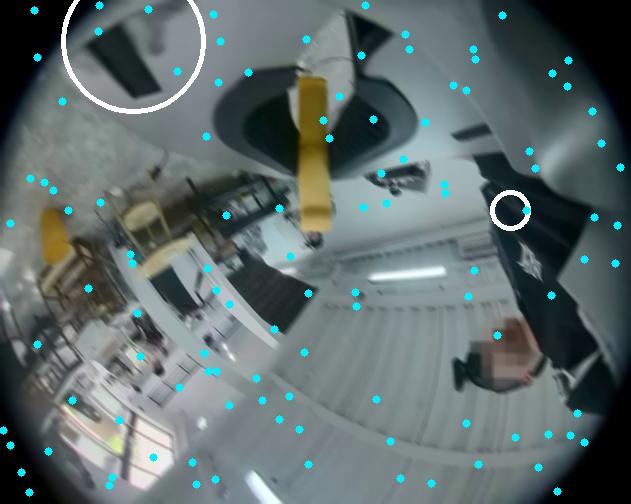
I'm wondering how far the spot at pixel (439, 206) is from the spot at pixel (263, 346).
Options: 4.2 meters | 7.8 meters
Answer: 7.8 meters
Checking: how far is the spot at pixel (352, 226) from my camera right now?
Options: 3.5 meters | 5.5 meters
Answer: 3.5 meters
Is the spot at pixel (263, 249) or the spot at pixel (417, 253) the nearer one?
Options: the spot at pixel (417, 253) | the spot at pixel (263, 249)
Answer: the spot at pixel (417, 253)
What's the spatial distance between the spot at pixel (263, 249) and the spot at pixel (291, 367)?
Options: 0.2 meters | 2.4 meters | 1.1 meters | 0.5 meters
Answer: 2.4 meters
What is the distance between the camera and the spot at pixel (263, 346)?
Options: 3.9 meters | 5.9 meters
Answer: 5.9 meters
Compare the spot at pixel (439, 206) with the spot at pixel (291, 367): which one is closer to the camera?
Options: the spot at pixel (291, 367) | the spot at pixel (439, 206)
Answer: the spot at pixel (291, 367)
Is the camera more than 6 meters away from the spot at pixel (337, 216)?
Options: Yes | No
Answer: No
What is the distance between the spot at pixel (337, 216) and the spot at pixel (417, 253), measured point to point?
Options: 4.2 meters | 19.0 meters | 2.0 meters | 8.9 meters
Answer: 2.0 meters
